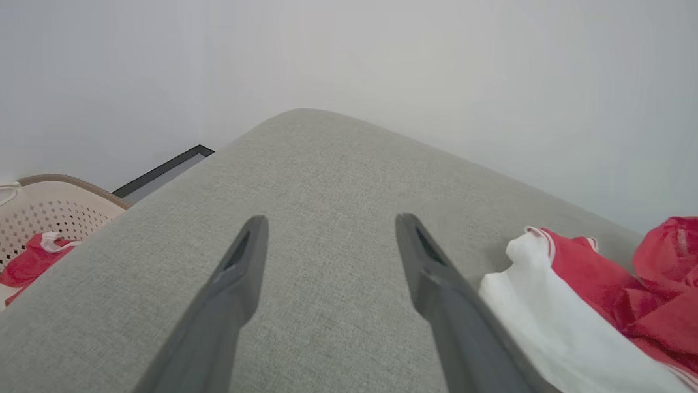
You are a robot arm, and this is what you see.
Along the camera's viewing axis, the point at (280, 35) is 64.3cm out.
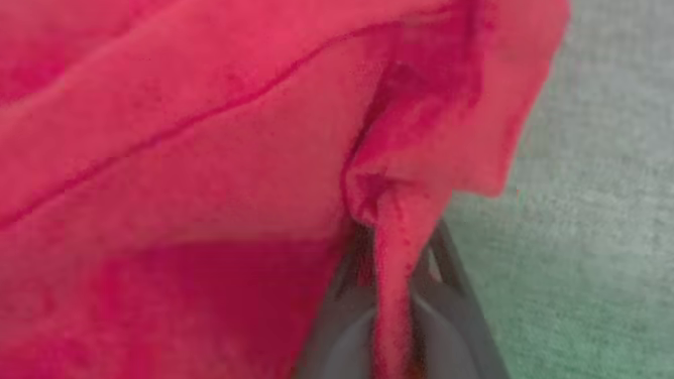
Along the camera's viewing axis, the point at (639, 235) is 10.3cm out.
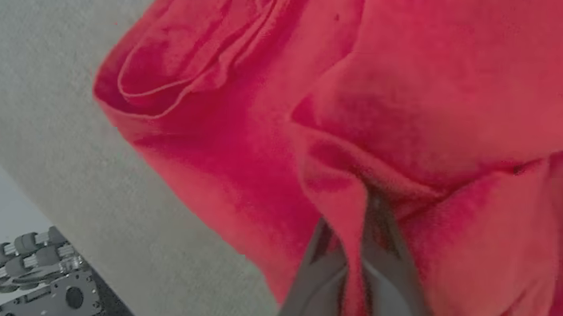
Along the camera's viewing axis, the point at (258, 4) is 13.2cm out.
